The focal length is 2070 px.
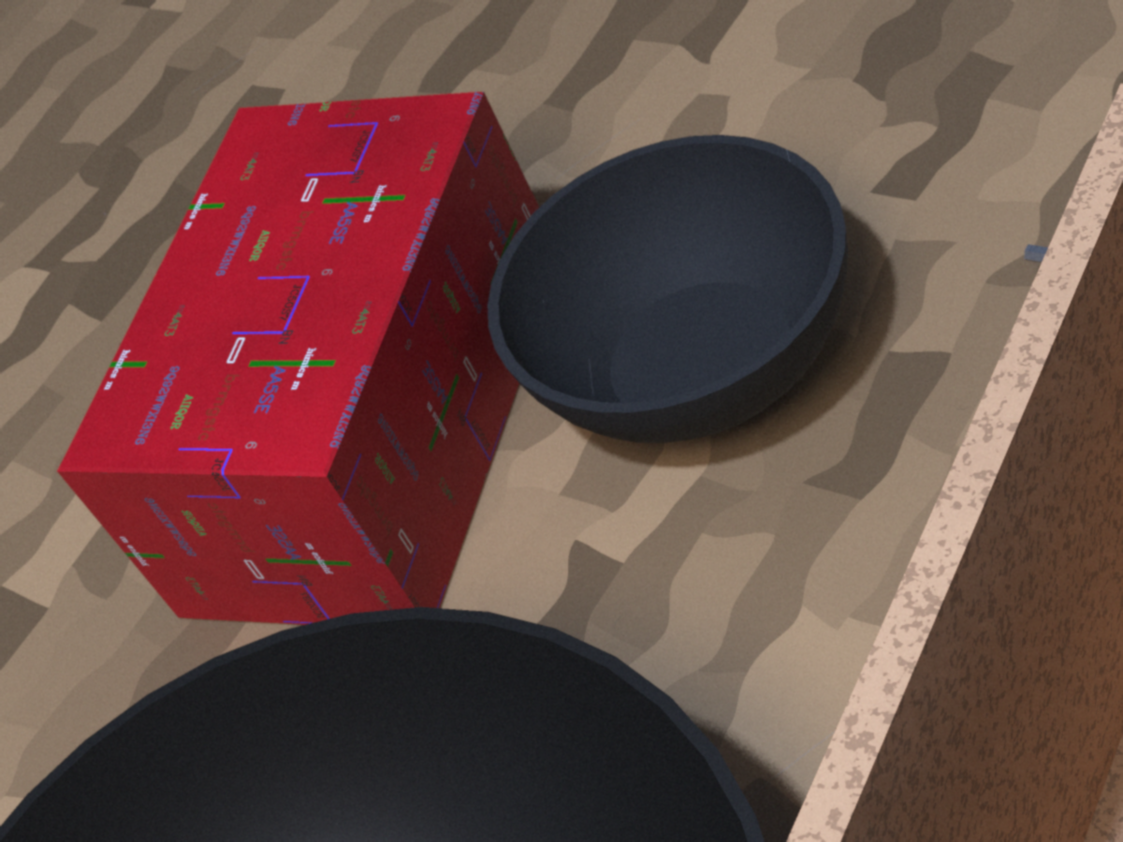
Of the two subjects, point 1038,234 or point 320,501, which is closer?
point 320,501

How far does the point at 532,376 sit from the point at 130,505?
0.106 m

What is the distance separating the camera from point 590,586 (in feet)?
1.696

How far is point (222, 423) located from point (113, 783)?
0.091m

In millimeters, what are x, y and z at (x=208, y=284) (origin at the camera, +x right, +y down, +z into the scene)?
(-91, -35, 534)

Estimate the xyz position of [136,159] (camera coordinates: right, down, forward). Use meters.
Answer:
(-0.144, -0.088, 0.698)

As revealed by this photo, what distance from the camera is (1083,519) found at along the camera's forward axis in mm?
392

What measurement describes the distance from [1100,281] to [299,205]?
0.237 metres

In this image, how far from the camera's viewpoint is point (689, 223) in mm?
564

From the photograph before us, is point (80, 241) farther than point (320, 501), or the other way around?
point (80, 241)

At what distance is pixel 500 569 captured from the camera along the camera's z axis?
0.530 metres

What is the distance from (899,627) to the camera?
33.4cm

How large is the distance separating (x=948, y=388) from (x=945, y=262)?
0.143 feet

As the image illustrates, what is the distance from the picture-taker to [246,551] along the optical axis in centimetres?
51.6

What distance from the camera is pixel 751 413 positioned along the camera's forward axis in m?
0.512

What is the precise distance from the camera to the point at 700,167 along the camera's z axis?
55.6 centimetres

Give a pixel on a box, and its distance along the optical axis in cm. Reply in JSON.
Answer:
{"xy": [313, 366], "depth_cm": 50.1}

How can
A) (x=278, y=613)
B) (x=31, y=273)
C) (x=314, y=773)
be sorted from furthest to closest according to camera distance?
(x=31, y=273) → (x=278, y=613) → (x=314, y=773)
